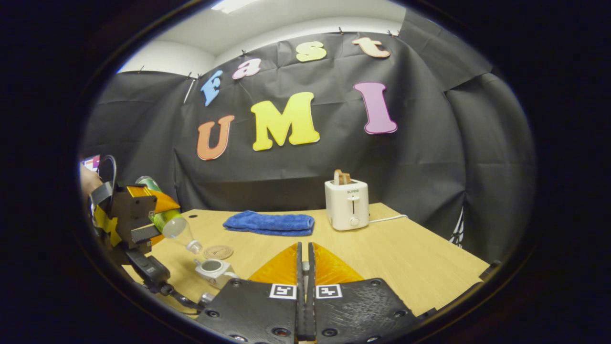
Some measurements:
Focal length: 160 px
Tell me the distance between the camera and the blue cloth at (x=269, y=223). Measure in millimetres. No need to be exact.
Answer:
Approximately 505 millimetres
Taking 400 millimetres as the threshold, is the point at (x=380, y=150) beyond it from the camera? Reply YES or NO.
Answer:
YES
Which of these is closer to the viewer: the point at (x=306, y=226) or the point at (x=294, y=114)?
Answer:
The point at (x=306, y=226)
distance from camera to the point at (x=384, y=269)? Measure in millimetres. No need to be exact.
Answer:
Approximately 219 millimetres
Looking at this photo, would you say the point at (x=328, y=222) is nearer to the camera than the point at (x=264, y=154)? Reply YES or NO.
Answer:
YES
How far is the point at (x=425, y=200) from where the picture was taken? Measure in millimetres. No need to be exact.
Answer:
Approximately 562 millimetres
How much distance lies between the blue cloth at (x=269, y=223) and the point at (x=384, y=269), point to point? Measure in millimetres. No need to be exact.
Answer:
Approximately 404 millimetres
